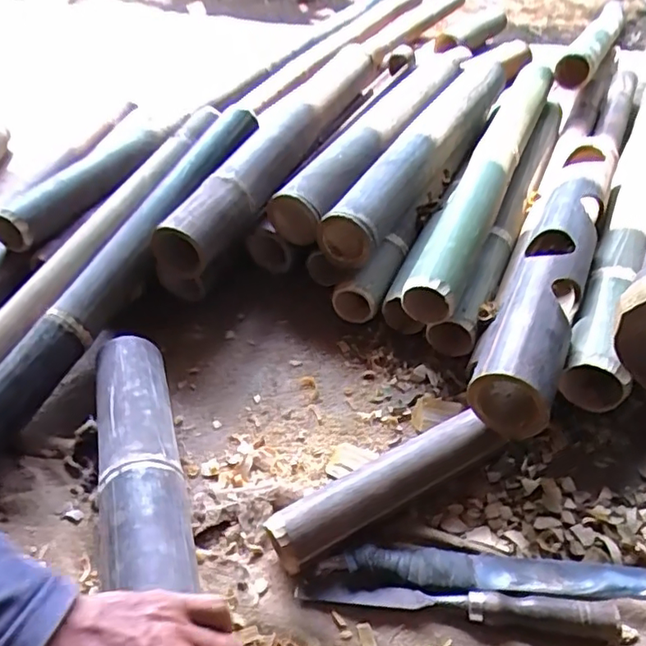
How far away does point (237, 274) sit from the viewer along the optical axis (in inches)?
31.46

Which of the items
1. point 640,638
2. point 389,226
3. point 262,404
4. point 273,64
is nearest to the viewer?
point 640,638

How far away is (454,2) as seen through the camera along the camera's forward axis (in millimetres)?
1253

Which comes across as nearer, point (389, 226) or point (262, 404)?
point (262, 404)

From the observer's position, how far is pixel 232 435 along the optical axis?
2.013 ft

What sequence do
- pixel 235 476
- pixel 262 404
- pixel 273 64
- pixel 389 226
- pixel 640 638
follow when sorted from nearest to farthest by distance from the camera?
pixel 640 638 < pixel 235 476 < pixel 262 404 < pixel 389 226 < pixel 273 64

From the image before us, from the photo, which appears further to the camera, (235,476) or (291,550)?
(235,476)

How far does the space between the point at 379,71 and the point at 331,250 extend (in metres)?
0.487

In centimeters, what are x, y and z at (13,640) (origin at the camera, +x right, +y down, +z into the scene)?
(-15.9, 16.4, 29.7)

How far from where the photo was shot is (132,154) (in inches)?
33.67

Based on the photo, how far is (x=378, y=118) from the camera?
2.782 ft

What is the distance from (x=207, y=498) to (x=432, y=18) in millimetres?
1133

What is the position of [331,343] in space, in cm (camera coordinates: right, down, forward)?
(1.1, 2.6, 70.7)

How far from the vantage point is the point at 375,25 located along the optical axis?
1159 mm

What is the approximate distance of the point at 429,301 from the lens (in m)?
0.619

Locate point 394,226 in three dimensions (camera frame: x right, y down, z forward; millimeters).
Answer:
(92, -123, 736)

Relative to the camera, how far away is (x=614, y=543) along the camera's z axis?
493mm

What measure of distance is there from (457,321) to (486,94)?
1.503 ft

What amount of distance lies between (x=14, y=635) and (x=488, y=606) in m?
0.326

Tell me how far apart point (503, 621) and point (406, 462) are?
14.3 centimetres

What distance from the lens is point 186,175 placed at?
0.783 m

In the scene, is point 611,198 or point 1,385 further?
point 611,198

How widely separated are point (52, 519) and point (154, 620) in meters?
0.255
